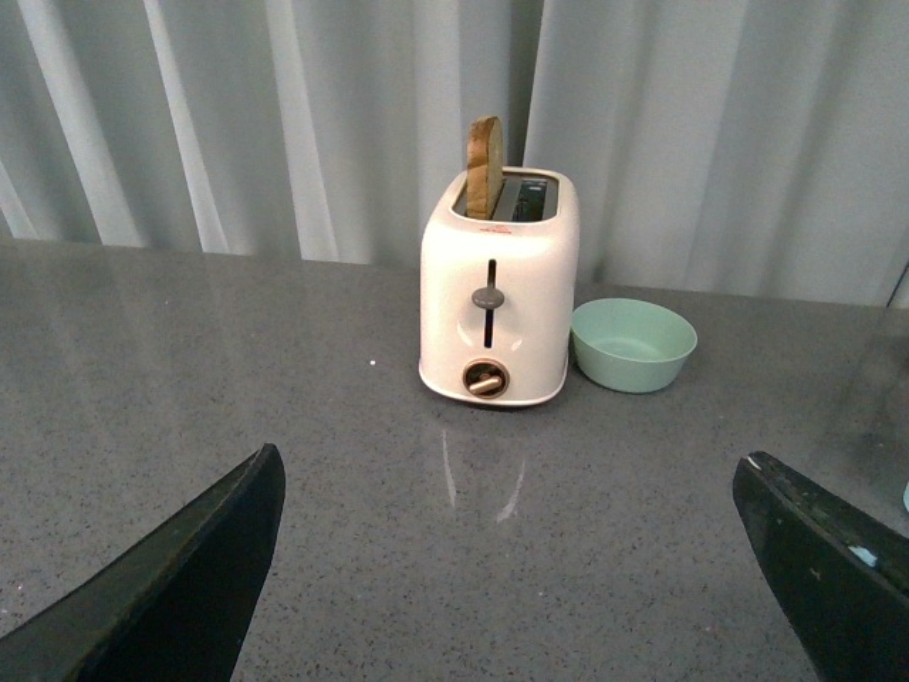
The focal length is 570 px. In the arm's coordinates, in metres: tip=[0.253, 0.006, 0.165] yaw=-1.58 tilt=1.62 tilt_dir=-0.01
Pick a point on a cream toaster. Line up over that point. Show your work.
Cream toaster: pixel (497, 291)
Spot straight below the gripper: below the picture
Offset right in the picture ~ 0.027 m
Offset up in the picture ~ 0.315 m
Picture right, in the arm's axes = (cos(yaw), sin(yaw)) = (cos(-1.58), sin(-1.58)) = (-0.009, -1.000)
Picture up, in the arm's axes = (-sin(yaw), cos(yaw)) = (1.000, -0.009)
Move = offset right * picture right + offset up * picture up = 0.027 * (-0.009, -1.000) + 0.315 * (1.000, -0.009) = (0.315, -0.030) m
Goal = tip + move = (0.253, 0.006) + (0.315, -0.030) = (0.568, -0.024) m
Distance to move = sqrt(0.315**2 + (-0.030)**2) = 0.316 m
Lined up before moving (within 0.02 m)? 0.316 >= 0.02, so no
